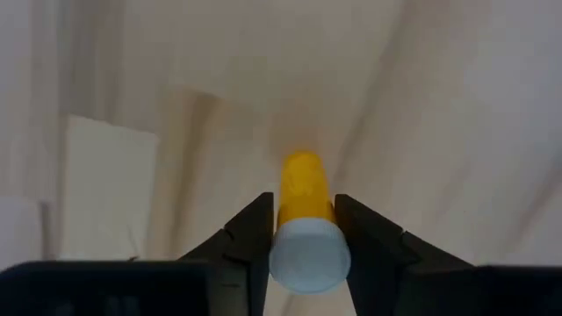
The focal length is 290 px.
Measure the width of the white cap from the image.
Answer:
0.9 inches
